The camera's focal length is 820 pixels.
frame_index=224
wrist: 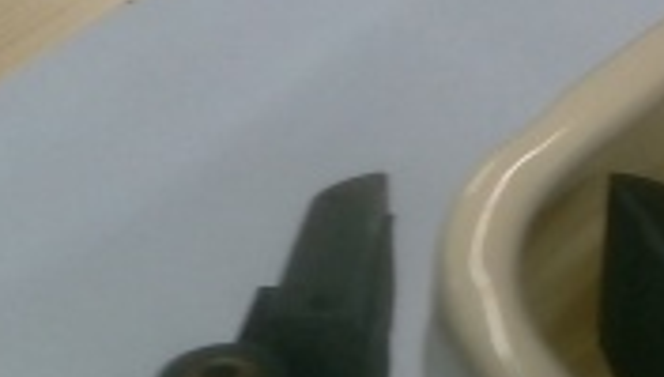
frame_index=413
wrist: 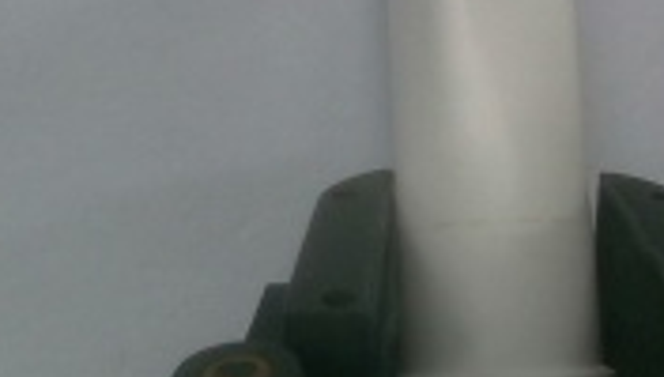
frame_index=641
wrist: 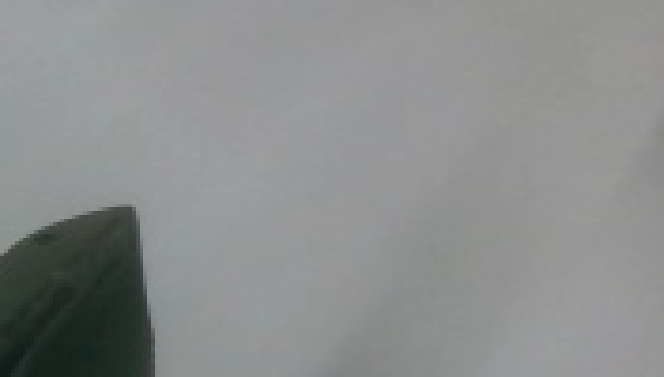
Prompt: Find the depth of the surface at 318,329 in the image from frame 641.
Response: 167 mm.

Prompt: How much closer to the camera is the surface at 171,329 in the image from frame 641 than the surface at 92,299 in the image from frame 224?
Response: 26 mm.

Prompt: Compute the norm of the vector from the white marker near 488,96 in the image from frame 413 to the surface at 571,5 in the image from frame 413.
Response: 16 mm.

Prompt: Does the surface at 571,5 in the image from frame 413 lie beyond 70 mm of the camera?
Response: Yes.

